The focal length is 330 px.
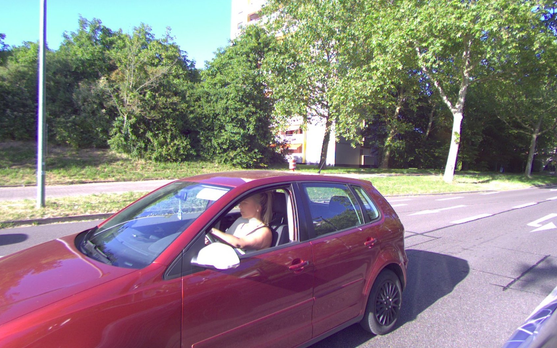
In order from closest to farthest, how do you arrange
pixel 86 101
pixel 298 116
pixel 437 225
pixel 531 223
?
pixel 437 225
pixel 531 223
pixel 86 101
pixel 298 116

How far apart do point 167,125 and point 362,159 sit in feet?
117

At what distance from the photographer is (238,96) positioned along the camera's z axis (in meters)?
23.3

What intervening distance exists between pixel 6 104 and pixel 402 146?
3650cm

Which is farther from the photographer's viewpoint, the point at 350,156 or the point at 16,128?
the point at 350,156

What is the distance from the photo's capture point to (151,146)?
19545mm

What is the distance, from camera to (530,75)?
22896 millimetres

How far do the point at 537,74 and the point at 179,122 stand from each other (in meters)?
23.6

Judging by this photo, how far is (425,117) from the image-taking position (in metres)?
39.9

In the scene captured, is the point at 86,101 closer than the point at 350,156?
Yes

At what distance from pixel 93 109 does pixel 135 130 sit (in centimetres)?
291

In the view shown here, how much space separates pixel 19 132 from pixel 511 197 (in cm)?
2540

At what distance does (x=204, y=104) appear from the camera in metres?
22.2

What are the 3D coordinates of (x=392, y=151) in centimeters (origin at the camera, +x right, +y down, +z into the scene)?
(1322, -258, 3868)

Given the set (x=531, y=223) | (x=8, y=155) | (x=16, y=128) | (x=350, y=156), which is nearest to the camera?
(x=531, y=223)

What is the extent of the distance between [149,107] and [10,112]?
710 centimetres

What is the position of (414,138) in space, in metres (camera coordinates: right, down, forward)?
(16.45, -4.15, 40.74)

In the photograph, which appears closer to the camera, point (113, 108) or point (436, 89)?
point (113, 108)

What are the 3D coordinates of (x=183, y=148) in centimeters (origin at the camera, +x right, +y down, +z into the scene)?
(-599, -154, 2048)

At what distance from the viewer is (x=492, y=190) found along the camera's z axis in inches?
822

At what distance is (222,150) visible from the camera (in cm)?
2204

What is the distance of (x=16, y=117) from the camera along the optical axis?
17201 mm

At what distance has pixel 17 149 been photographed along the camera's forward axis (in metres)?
16.3
